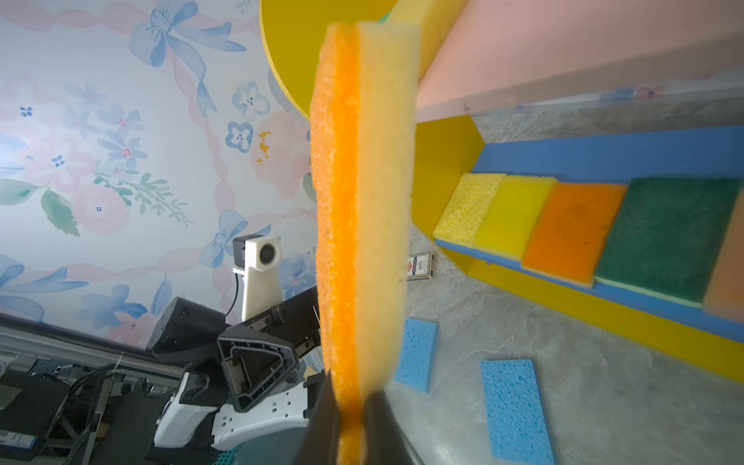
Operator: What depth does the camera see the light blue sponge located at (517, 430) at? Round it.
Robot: 0.36 m
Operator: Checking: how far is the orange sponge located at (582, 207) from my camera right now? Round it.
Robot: 0.30 m
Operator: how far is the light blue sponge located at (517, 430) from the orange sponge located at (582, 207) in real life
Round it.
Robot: 0.30 m
